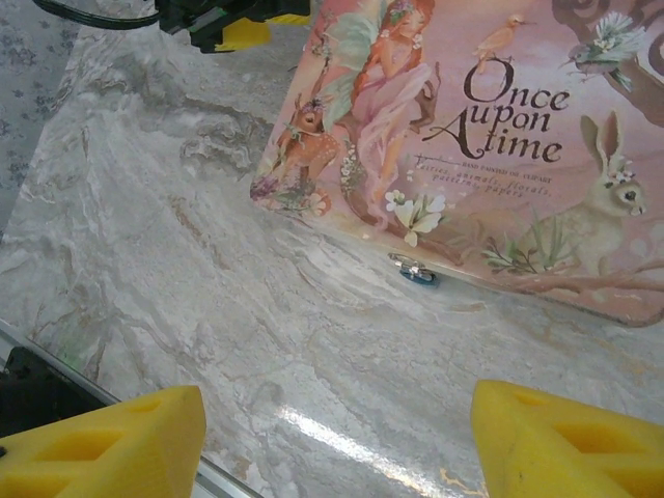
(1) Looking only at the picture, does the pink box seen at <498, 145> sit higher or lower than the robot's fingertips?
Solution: higher
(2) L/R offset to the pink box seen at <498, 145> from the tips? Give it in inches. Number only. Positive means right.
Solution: 3.5
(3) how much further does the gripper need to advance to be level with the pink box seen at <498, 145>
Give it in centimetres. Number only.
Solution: 15.2
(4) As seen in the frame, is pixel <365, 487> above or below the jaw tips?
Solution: below
